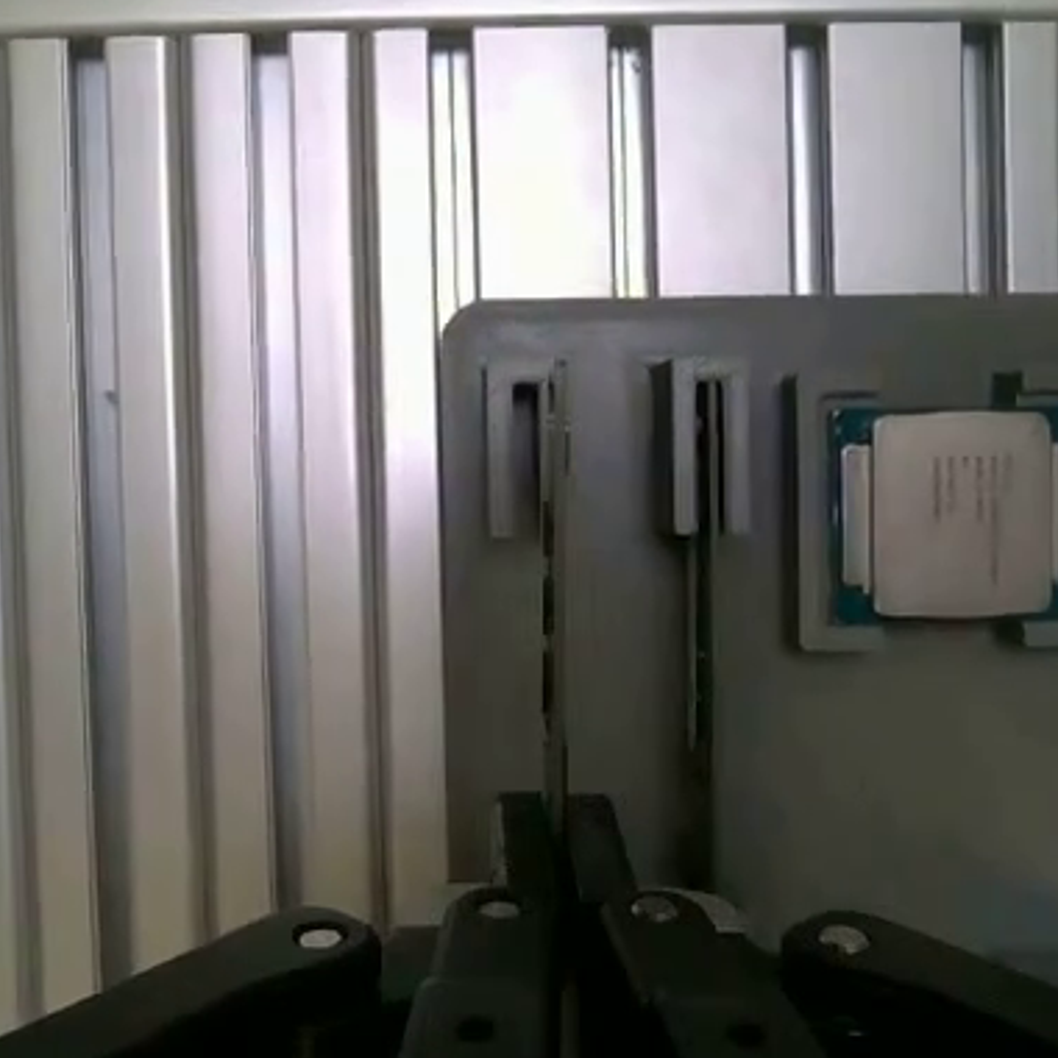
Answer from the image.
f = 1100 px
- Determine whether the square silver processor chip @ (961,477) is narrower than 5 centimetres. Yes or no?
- Yes
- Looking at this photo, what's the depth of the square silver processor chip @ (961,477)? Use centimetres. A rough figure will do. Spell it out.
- Twenty-two centimetres
